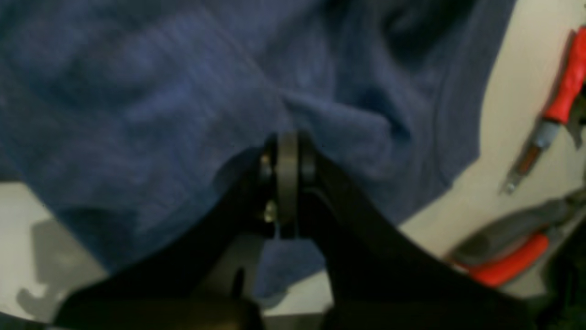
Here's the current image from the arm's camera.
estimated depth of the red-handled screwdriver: 170 mm
